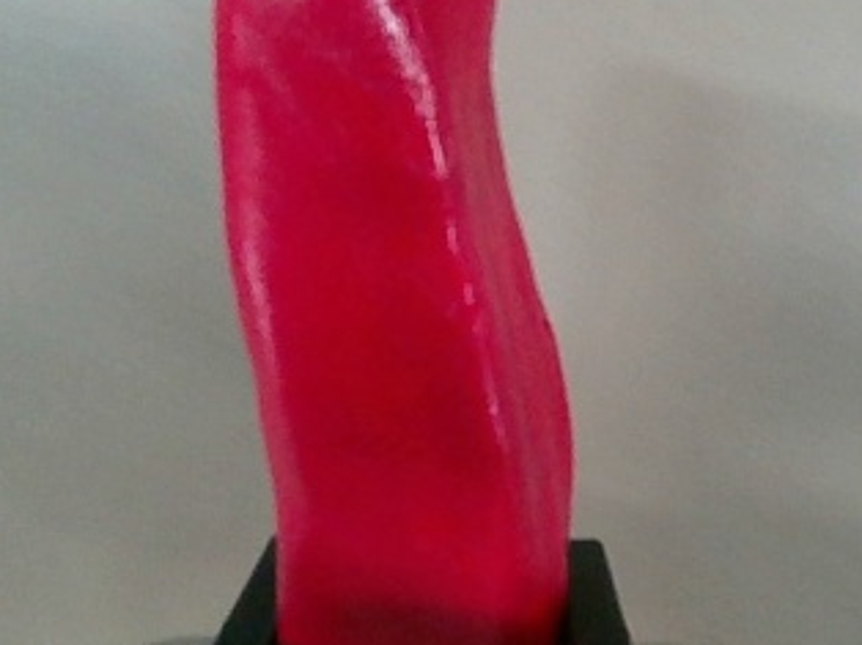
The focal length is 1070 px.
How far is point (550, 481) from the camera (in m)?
0.113
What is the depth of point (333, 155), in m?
0.098
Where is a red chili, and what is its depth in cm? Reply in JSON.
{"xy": [404, 363], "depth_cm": 10.4}
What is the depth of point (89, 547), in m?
0.239
